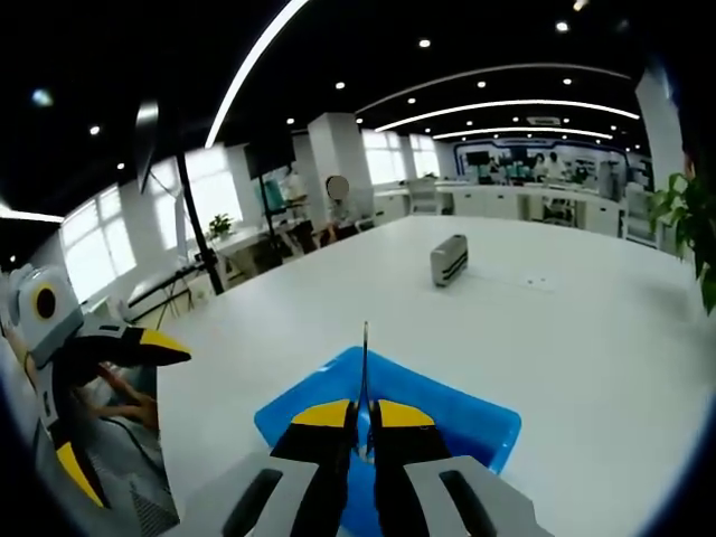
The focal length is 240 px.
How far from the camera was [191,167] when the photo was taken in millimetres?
2943

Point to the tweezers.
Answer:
(364, 363)

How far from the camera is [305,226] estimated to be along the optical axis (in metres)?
2.396

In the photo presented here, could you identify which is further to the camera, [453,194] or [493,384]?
[453,194]

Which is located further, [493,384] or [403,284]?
[403,284]

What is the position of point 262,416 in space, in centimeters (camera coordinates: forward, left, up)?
(15.9, 8.0, -10.4)

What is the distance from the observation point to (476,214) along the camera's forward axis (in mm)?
2342

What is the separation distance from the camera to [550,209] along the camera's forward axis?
293.6 cm

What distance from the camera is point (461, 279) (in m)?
0.426

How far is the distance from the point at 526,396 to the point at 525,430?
0.131 feet

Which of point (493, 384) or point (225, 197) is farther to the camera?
point (225, 197)

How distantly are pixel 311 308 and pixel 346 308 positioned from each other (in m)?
0.071

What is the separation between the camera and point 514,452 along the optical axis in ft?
0.418

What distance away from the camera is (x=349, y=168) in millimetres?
3851

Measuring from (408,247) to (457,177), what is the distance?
6.315 meters

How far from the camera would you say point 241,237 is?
82.08 inches

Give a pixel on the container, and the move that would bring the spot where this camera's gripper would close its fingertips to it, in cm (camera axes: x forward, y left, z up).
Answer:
(470, 420), offset (1.6, -7.6, -3.6)

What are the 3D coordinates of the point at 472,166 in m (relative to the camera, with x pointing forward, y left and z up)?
(4.473, -2.553, 2.787)

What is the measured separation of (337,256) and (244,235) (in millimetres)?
1894
